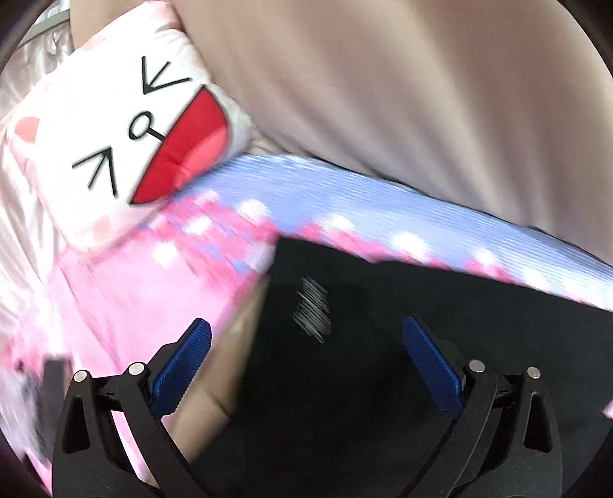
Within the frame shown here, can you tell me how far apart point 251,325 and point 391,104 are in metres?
0.25

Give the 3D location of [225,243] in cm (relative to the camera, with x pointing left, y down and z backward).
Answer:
(8.6, -0.6, -24.4)

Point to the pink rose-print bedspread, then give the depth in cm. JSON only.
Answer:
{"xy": [114, 290], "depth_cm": 20.4}

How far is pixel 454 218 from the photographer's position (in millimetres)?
253

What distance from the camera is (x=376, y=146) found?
25.8 cm

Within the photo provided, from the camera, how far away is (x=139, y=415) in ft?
0.13

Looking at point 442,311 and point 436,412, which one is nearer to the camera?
point 436,412

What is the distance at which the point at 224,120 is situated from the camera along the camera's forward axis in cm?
27.9

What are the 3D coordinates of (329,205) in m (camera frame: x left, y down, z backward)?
(-0.029, -0.052, -0.277)

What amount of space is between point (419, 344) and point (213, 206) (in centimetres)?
28.0

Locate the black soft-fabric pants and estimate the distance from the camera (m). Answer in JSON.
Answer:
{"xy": [383, 363], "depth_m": 0.146}

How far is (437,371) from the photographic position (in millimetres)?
71

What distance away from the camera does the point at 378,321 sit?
0.17 meters

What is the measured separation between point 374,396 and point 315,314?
0.251 ft

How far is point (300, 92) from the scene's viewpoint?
0.23 m

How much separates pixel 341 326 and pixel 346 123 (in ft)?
0.73

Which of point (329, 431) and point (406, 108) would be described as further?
point (406, 108)

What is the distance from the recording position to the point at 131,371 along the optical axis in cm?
5.8

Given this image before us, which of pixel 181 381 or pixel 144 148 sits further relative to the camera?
pixel 144 148
